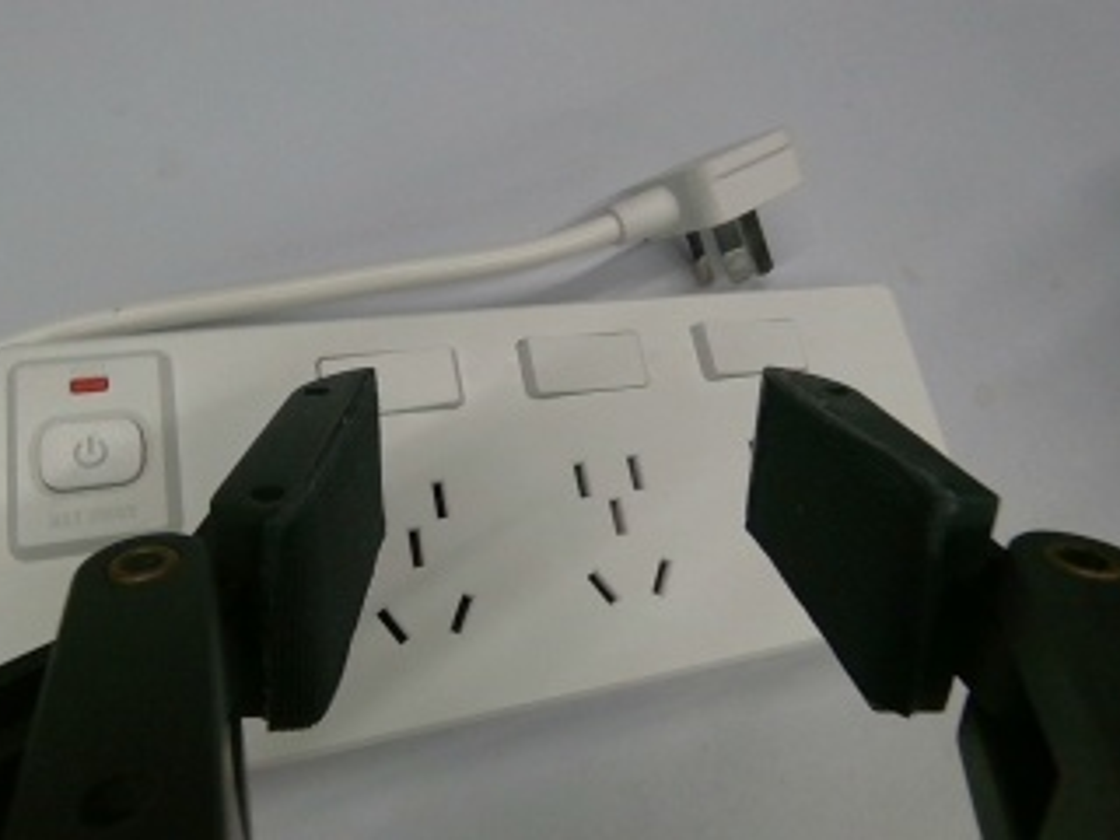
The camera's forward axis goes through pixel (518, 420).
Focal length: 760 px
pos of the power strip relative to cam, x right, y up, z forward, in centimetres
1.2, -3.2, 15.5
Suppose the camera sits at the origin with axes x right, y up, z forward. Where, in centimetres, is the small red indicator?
-8.3, 0.7, 14.6
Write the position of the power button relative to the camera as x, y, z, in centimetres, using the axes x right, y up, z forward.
-8.0, -0.5, 14.2
